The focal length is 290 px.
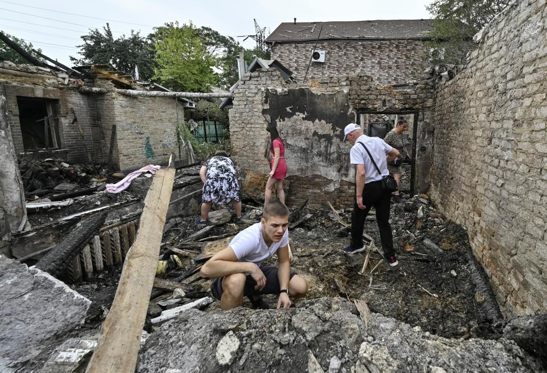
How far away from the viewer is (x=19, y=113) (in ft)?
29.3

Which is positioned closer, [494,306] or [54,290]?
[54,290]

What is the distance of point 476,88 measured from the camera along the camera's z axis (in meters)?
4.23

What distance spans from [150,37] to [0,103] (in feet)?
93.5

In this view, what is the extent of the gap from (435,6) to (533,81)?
12891mm

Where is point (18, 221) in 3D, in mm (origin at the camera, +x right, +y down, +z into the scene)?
(-3560, 492, 3980)

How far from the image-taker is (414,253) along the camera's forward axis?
4676 millimetres

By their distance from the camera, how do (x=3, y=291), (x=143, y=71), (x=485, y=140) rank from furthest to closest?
(x=143, y=71) → (x=485, y=140) → (x=3, y=291)

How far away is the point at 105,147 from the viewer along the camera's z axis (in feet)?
34.1

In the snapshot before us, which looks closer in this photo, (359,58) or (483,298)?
(483,298)

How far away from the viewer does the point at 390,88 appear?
6.51 metres

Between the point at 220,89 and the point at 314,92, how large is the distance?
1811 cm

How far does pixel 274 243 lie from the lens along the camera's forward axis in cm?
275

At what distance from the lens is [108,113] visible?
10.2m

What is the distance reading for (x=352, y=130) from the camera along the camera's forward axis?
438cm

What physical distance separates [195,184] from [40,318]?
546cm

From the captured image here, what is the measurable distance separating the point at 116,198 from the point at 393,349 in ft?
20.1

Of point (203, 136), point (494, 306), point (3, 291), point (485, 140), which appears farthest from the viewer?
point (203, 136)

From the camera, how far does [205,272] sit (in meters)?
2.40

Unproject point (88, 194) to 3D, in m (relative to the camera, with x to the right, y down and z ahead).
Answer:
(-4.14, 0.18, 6.38)

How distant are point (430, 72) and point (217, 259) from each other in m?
6.61

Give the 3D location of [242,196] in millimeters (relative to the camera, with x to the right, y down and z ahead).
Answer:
(-830, 269, 7570)
